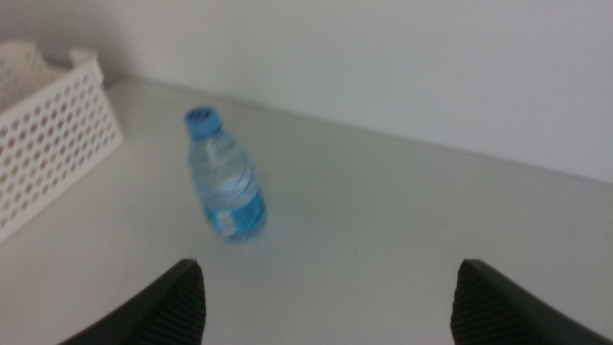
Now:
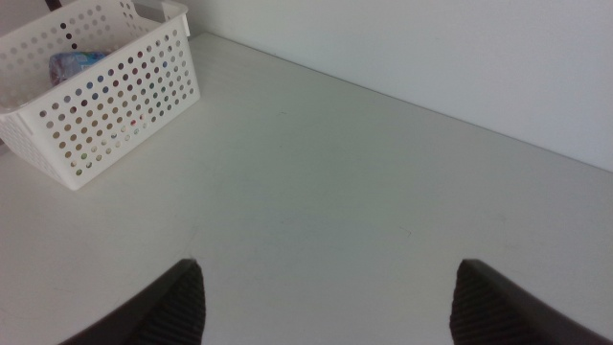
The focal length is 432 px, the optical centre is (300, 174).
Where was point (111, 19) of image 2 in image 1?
[18, 71]
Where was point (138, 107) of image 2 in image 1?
[53, 157]
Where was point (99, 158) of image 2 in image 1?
[14, 214]
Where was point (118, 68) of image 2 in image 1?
[24, 119]
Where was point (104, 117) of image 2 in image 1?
[14, 171]
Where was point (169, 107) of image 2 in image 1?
[89, 154]
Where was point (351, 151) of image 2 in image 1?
[285, 176]
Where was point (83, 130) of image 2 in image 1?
out of view
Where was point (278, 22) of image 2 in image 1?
[197, 57]
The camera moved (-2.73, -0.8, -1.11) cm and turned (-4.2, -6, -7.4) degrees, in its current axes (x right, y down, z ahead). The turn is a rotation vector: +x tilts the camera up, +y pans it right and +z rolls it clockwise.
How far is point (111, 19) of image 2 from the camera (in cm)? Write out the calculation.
Match in image 1: (18, 71)
Lens distortion: small
With the camera's turn undone = (18, 71) rotated by (4.2, 6, 7.4) degrees = (90, 12)
Disparity in x = 90 - 111 = -21 px
Pixels from centre = 90 - 300 = -210 px
Depth = (focal length · move right - pixels from centre · move ahead) / disparity = (432 · (-2.73) - (-210) · (-1.11)) / (-21) = (-1179.36 - 233.1) / (-21) = -1412.46 / (-21) = 67.3 cm
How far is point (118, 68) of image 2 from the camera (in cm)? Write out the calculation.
Match in image 1: (24, 119)
Lens distortion: small
With the camera's turn undone = (24, 119) rotated by (4.2, 6, 7.4) degrees = (91, 60)
Disparity in x = 91 - 118 = -27 px
Pixels from centre = 91 - 300 = -209 px
Depth = (focal length · move right - pixels from centre · move ahead) / disparity = (432 · (-2.73) - (-209) · (-1.11)) / (-27) = (-1179.36 - 231.99) / (-27) = -1411.35 / (-27) = 52.3 cm
